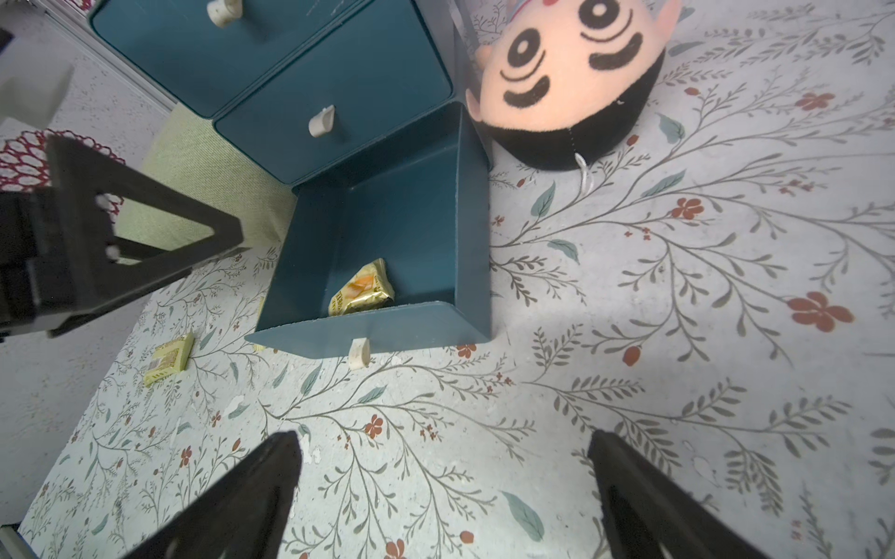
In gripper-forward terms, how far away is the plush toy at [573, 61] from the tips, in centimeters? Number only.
15.4
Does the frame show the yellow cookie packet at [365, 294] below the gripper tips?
no
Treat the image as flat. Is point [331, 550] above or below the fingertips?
below
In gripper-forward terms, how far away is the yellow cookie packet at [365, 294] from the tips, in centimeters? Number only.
16.3
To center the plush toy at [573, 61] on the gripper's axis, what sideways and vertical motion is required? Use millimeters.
right: 74 and up: 110
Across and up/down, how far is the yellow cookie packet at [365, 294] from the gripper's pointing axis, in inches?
left: 2.7 and down: 1.7
